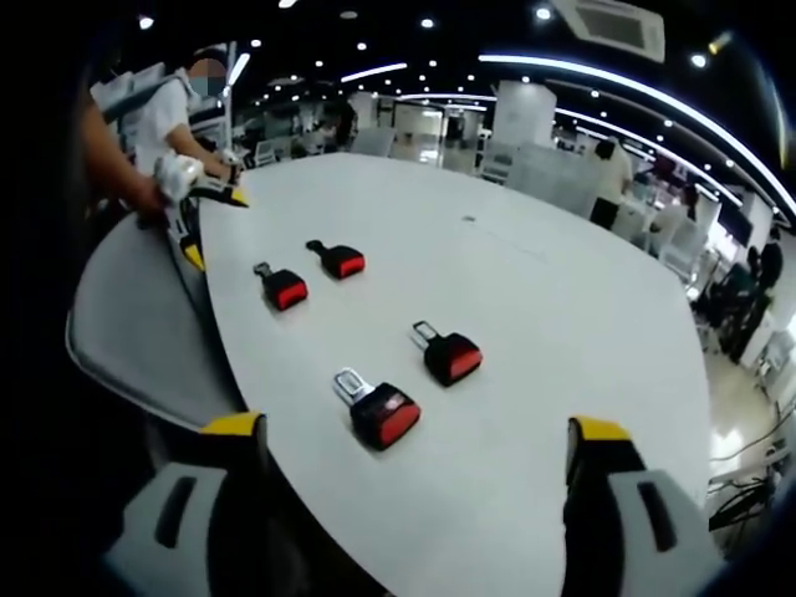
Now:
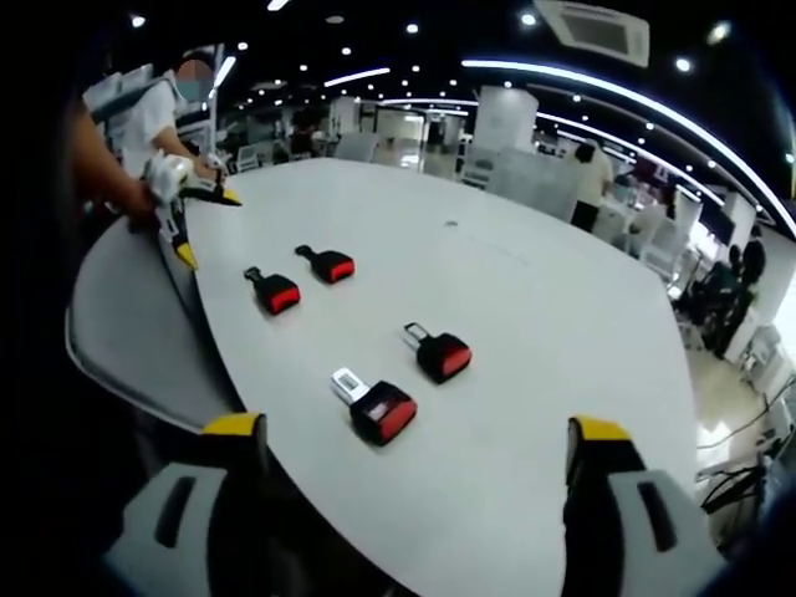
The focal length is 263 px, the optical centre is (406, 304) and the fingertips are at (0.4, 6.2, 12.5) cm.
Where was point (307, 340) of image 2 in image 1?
[313, 337]
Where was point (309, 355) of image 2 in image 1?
[315, 352]
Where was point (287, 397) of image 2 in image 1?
[291, 396]
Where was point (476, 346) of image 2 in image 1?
[488, 346]
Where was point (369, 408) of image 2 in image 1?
[369, 411]
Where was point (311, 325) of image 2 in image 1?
[318, 321]
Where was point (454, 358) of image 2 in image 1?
[463, 360]
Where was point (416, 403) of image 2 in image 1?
[419, 407]
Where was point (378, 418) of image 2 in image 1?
[379, 422]
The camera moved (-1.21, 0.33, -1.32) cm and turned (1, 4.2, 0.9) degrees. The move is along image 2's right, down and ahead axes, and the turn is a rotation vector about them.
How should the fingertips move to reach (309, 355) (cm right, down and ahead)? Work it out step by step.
Match in image 1: (315, 352)
Lens distortion: small
With the camera's turn undone = (315, 352) rotated by (-1, -4.2, -0.9) degrees = (293, 360)
Parallax in x = 293 − 309 = -16 px
Pixels from centre = 293 − 406 = -113 px
Depth = (focal length × move right − pixels from centre × move ahead) / parallax = (263 × (-1.21) − (-113) × (-1.32)) / (-16) = (-318.23 − 149.16) / (-16) = -467.39 / (-16) = 29.2 cm
Right of the camera ≈ -11.6 cm
Down from the camera ≈ 6.0 cm
Offset = (right, down, depth) − fingertips = (-11.6, 6.0, 29.2) − (0.4, 6.2, 12.5) = (-12.0, -0.2, 16.7) cm
Between the fingers? no
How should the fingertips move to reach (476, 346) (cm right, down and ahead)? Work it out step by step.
Match in image 1: (488, 346)
Lens distortion: small
With the camera's turn undone = (488, 346) rotated by (-1, -4.2, -0.9) degrees = (468, 349)
Parallax in x = 468 − 476 = -8 px, too small to triangulate
Depth ≈ 32.9 cm
Right of the camera ≈ 9.1 cm
Down from the camera ≈ 5.5 cm
Offset = (right, down, depth) − fingertips = (9.1, 5.5, 32.9) − (0.4, 6.2, 12.5) = (8.7, -0.7, 20.4) cm
Between the fingers? no
